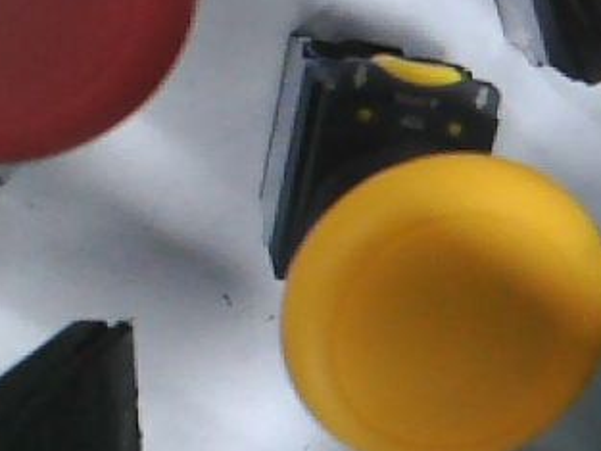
Q1. How far back from the lens is pixel (423, 254)? No need to be exact. Write numbers in words.
A1. Four inches.

Q2. quick check: pixel (64, 450) or pixel (292, 213) closer to cam?
A2. Pixel (64, 450).

Q3. Could you estimate how far pixel (158, 342) is from the camera? No need to be exact. Write numbers in words.
A3. Seven inches.

Q4. Measured from the camera, is pixel (358, 309) farther than pixel (302, 35)? Yes or no?
A4. No.

Q5. how far pixel (64, 450) from pixel (292, 213)
No need to be exact. Write numbers in words.
A5. Two inches.

